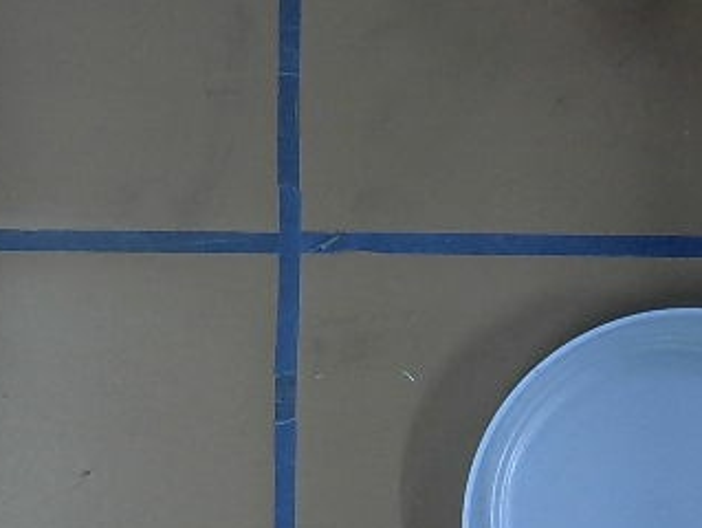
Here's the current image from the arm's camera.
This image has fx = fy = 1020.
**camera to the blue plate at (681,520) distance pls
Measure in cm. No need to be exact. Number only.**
49

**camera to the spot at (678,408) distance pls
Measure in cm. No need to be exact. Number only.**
49

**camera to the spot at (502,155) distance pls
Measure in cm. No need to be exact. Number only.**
48

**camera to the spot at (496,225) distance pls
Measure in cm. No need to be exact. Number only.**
48

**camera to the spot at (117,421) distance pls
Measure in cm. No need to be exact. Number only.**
47

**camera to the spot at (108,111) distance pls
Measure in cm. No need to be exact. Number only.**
46

